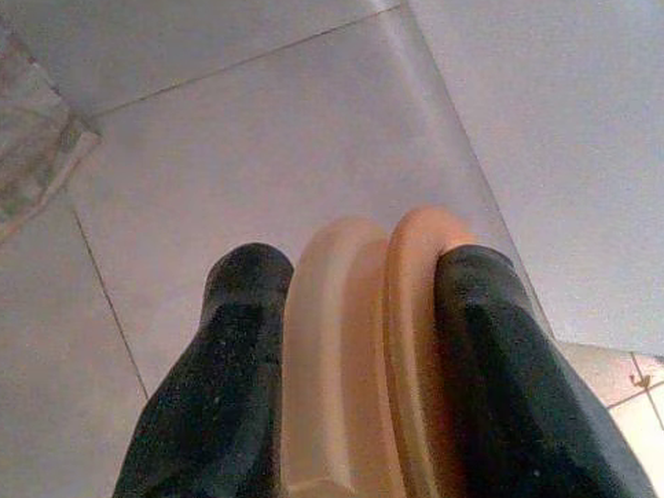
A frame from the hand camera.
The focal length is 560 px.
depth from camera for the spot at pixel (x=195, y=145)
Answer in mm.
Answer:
It's 691 mm away.
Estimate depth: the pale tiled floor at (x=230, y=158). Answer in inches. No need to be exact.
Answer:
About 27 in from the camera.
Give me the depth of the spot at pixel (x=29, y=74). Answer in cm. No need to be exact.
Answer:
About 66 cm.
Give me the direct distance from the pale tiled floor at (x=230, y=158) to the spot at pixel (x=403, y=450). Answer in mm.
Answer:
Somewhere around 655 mm.
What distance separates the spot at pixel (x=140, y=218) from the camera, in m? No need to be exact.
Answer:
It's 0.68 m away.
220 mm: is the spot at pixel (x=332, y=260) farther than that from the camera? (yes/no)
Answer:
no
